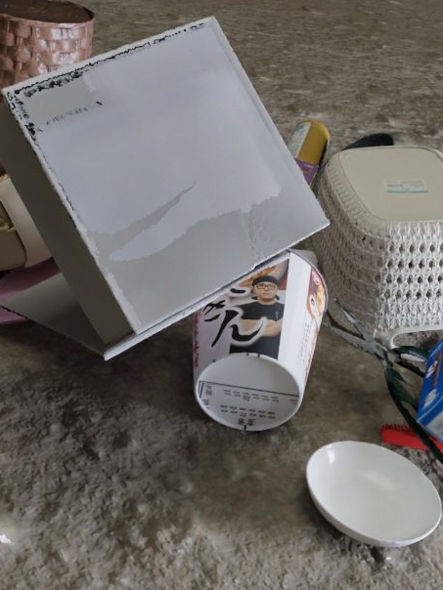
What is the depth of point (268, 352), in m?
0.693
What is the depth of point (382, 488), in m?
0.659
